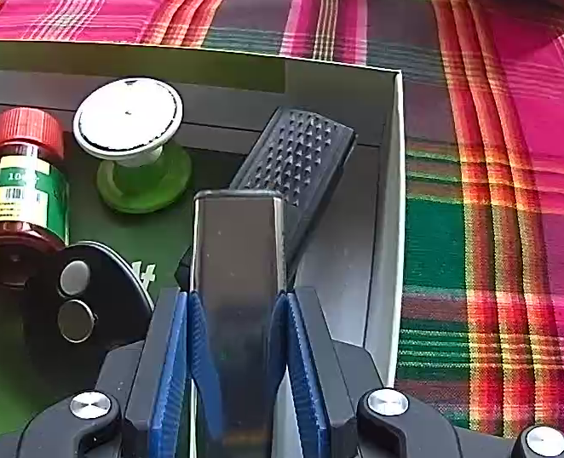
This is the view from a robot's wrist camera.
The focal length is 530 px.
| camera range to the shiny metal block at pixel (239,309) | 11.8 centimetres |
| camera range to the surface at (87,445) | 7.3 centimetres |
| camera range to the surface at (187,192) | 17.4 centimetres |
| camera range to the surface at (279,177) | 14.9 centimetres |
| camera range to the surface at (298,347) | 10.0 centimetres |
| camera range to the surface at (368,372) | 9.4 centimetres |
